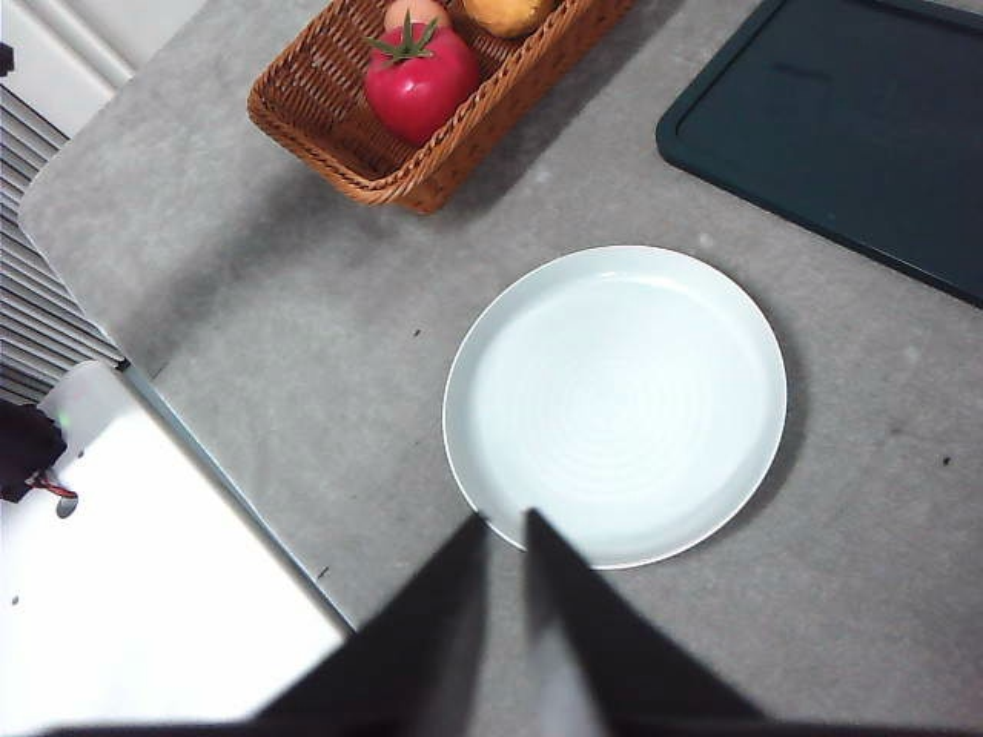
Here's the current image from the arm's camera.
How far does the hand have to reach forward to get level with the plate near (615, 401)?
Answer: Roughly 24.6 centimeters
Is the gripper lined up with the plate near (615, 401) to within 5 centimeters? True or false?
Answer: False
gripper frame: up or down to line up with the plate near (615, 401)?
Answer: Down
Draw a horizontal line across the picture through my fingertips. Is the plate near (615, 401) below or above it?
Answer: Above
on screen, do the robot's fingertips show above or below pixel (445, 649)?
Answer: Above
